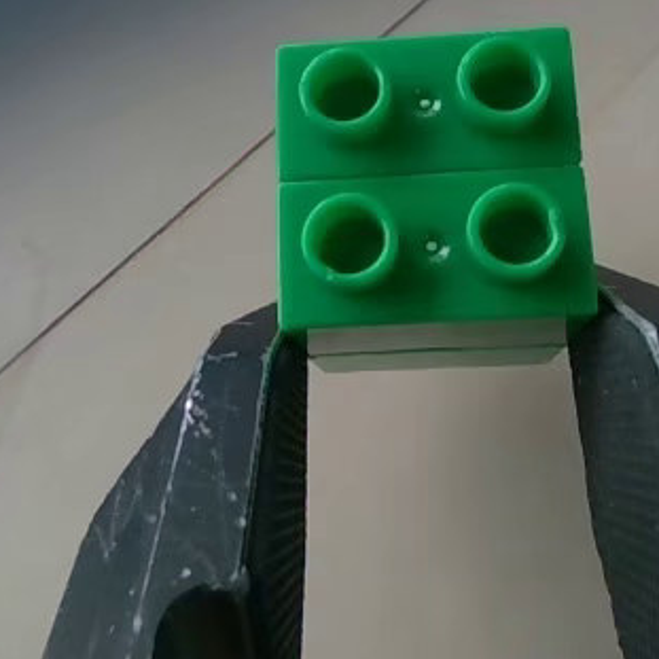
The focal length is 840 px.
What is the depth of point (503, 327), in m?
0.089
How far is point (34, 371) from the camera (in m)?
0.158
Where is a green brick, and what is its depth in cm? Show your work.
Location: (471, 100)
Opposite edges: (278, 113), (574, 96)
Apparent span = sqrt((574 - 278)**2 + (113 - 96)**2) = 296 px
Actual span ~ 3.2 cm
Depth = focal length * actual span / apparent span = 840 * 3.2 / 296 = 9.1 cm
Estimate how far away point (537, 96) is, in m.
0.089
